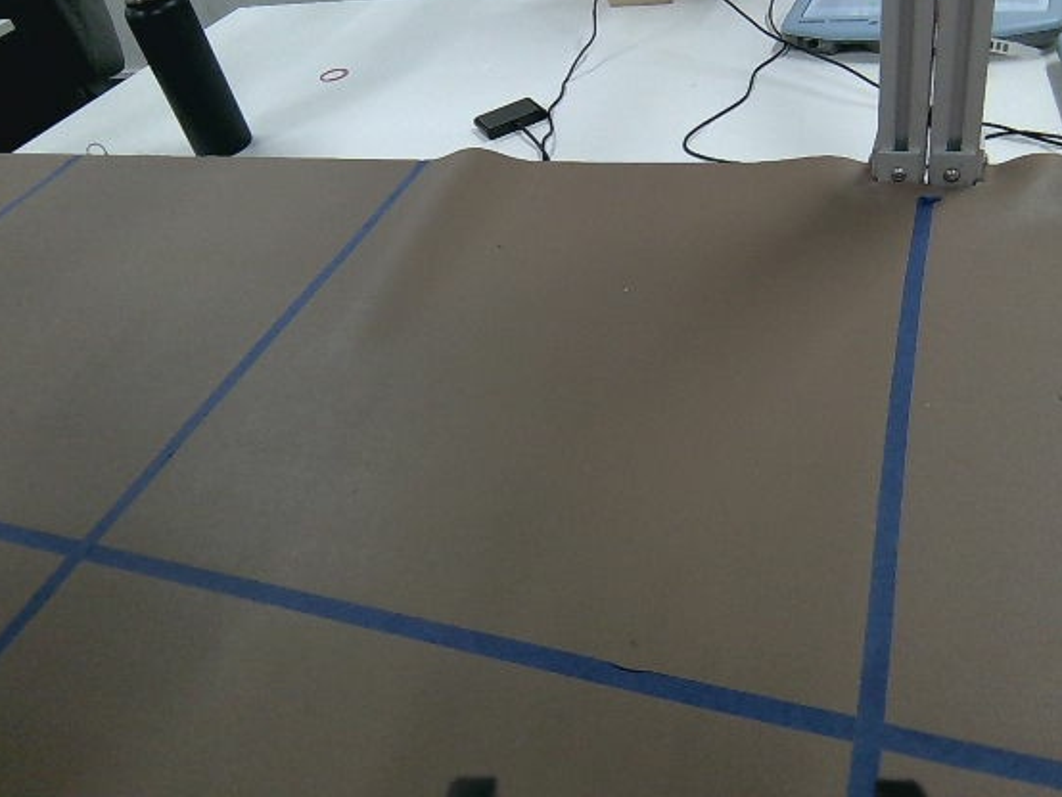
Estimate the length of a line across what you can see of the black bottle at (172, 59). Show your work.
Real size ≈ 7.0 cm
Edge pixels: (151, 70), (208, 42)
Size in pixels = √((208 - 151)² + (70 - 42)²) = 64 px
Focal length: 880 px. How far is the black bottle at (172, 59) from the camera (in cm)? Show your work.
Depth = focal length × real size / size in pixels = 880 × 7.0 / 64 = 96.2 cm
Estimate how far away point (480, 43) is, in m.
1.222
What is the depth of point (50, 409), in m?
0.569
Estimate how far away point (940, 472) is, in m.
0.409
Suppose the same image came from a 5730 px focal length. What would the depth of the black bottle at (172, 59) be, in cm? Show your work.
Depth = focal length × real size / size in pixels = 5730 × 7.0 / 64 = 626.7 cm
